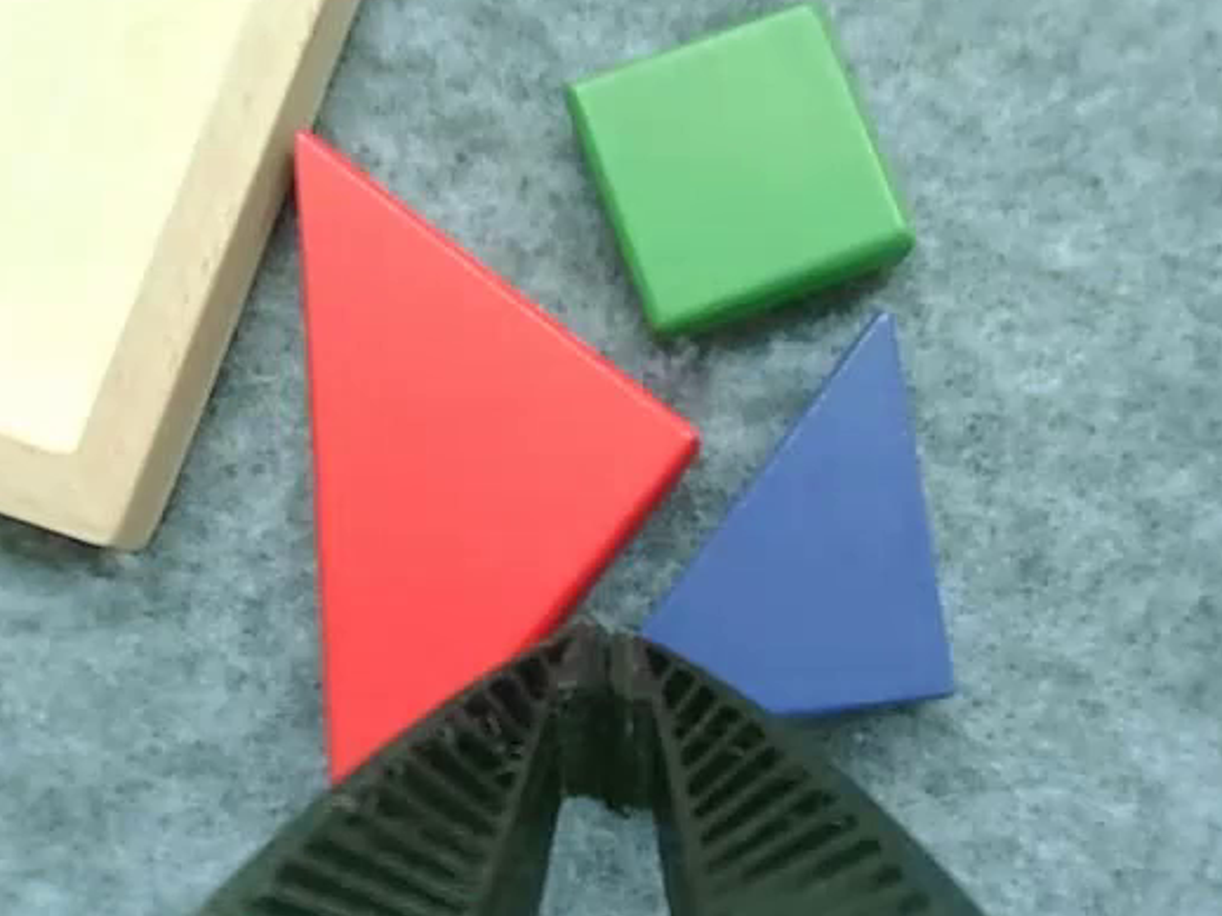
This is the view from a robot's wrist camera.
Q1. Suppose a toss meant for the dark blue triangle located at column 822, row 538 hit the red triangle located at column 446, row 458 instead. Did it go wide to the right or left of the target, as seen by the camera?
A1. left

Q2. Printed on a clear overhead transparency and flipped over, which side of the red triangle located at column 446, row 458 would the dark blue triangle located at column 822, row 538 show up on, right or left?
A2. left

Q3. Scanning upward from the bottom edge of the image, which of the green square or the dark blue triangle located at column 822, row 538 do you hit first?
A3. the dark blue triangle

